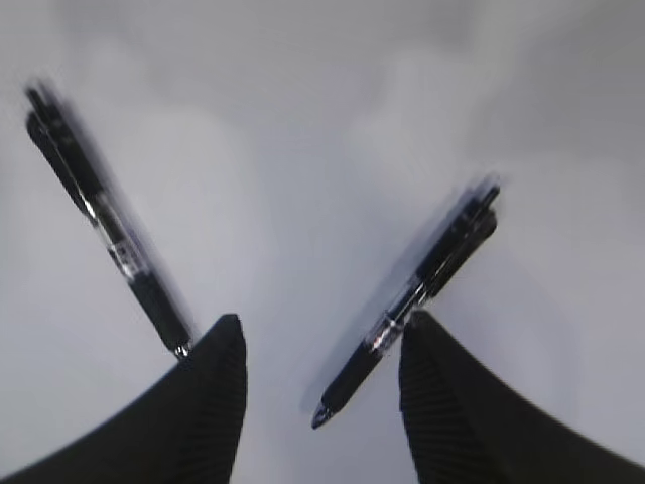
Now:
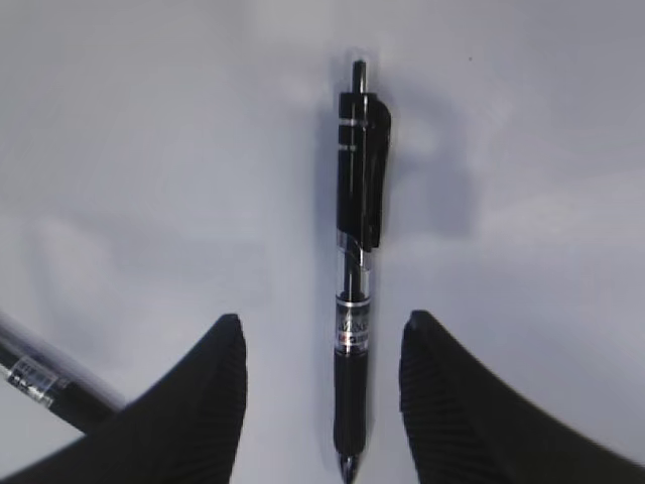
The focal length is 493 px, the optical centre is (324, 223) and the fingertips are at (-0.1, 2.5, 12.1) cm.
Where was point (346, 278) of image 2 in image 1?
[400, 304]
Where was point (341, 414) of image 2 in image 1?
[341, 384]
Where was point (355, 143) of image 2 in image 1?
[463, 232]
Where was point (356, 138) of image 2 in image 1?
[465, 231]
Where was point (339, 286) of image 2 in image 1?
[391, 306]
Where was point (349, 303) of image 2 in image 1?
[393, 321]
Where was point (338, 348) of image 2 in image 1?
[366, 343]
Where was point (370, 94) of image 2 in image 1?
[489, 210]
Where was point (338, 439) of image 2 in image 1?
[326, 397]
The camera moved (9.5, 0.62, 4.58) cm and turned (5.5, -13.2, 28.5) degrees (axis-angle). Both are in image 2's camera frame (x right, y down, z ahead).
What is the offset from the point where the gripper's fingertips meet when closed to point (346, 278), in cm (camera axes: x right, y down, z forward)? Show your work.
Same point in image 1: (400, 304)
Lens distortion: small
With the camera's turn undone = (400, 304) rotated by (-5.5, 13.2, -28.5) degrees = (566, 279)
Disparity in x = 566 − 346 = 220 px
Pixels from centre = 566 − 324 = 242 px
Depth = (focal length × move right − pixels from centre × move ahead) / disparity = (493 × 9.5 − 242 × 4.58) / 220 = (4683.5 − 1108.36) / 220 = 3575.14 / 220 = 16.3 cm
Right of the camera = (x − centre x) × depth / focal length = (346 − 324) × 16.3 / 493 = 0.7 cm
Down from the camera = (y − centre y) × depth / focal length = (278 − 223) × 16.3 / 493 = 1.8 cm
Offset = (right, down, depth) − fingertips = (0.7, 1.8, 16.3) − (-0.1, 2.5, 12.1) = (0.8, -0.7, 4.2) cm
If I closed now, would that point be between the fingertips? no
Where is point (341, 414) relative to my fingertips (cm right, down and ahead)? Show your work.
Same point in image 1: (341, 384)
Lens distortion: small
With the camera's turn undone = (341, 384) rotated by (-5.5, 13.2, -28.5) degrees = (551, 387)
Disparity in x = 551 − 341 = 210 px
Pixels from centre = 551 − 324 = 227 px
Depth = (focal length × move right − pixels from centre × move ahead) / disparity = (493 × 9.5 − 227 × 4.58) / 210 = (4683.5 − 1039.66) / 210 = 3643.84 / 210 = 17.4 cm
Right of the camera = (x − centre x) × depth / focal length = (341 − 324) × 17.4 / 493 = 0.6 cm
Down from the camera = (y − centre y) × depth / focal length = (414 − 223) × 17.4 / 493 = 6.7 cm
Offset = (right, down, depth) − fingertips = (0.6, 6.7, 17.4) − (-0.1, 2.5, 12.1) = (0.7, 4.2, 5.3) cm
If I closed now, would that point be between the fingertips? no
